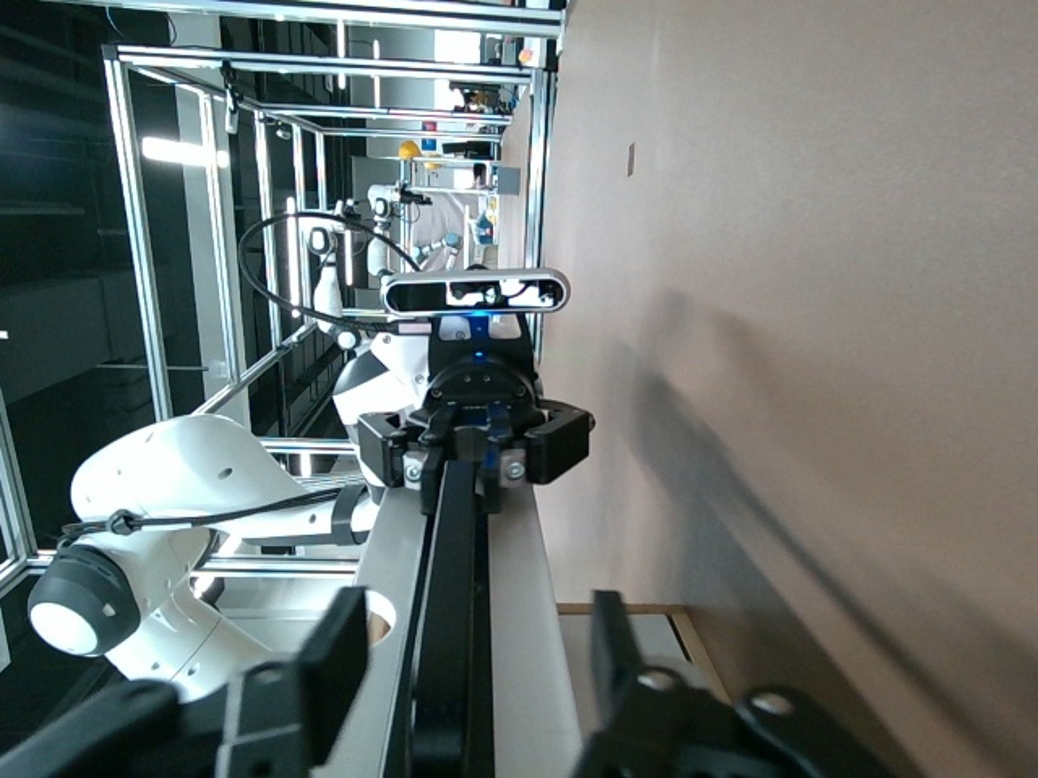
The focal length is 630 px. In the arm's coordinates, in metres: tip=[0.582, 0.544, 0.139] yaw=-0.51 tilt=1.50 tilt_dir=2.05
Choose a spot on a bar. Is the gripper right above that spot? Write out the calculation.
Bar: pixel (461, 632)
Spot straight below the gripper: (987, 614)
Offset right in the picture ≈ -0.025 m
Offset up in the picture ≈ 0.000 m
Picture right, in the arm's axes = (cos(yaw), sin(yaw)) = (cos(-0.51), sin(-0.51)) = (0.873, -0.488)
Picture up, in the arm's axes = (-sin(yaw), cos(yaw)) = (0.488, 0.873)
Move = offset right · picture right + offset up · picture up = -0.025 · (0.873, -0.488) + 0.000 · (0.488, 0.873) = (-0.022, 0.012) m
New position = tip + move = (0.582, 0.544) + (-0.022, 0.012) = (0.560, 0.556) m
Length of the move = √((-0.022)² + 0.012²) = 0.025 m
Lined up (within 0.02 m)? 0.025 ≥ 0.02, so no
